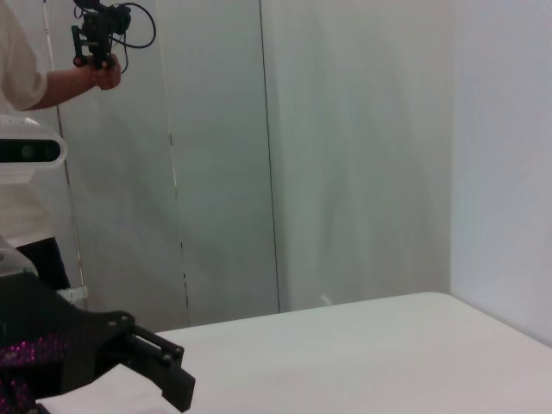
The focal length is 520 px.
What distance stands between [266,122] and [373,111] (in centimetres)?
72.5

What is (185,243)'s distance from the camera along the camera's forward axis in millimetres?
1889

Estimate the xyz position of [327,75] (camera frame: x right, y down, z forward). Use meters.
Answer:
(0.118, -0.345, 1.359)

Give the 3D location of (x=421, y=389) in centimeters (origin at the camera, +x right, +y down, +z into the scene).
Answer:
(13.9, 18.0, 52.4)

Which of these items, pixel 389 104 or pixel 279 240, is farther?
pixel 279 240

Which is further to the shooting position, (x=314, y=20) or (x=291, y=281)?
(x=291, y=281)

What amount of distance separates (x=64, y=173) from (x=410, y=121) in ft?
4.09

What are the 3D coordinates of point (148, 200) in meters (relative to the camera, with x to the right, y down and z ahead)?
(-0.469, -0.028, 1.845)

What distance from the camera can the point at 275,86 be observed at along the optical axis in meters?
1.73

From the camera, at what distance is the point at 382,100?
112.5cm

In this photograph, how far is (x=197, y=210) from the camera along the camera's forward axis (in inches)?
73.68

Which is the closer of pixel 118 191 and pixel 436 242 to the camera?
pixel 436 242

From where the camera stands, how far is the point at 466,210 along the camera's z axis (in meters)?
0.72

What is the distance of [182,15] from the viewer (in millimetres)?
1731

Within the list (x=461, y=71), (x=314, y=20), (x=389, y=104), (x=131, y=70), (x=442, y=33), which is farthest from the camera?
(x=131, y=70)

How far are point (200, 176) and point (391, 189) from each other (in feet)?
2.91

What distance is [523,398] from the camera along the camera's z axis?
0.50 m

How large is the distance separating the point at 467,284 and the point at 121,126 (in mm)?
1376

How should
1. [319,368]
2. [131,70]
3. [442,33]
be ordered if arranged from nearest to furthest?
[319,368]
[442,33]
[131,70]

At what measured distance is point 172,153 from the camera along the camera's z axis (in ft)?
5.98

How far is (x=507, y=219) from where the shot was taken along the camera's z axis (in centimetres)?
65.2

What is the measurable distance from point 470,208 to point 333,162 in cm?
69.6

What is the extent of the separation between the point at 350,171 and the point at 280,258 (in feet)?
2.29
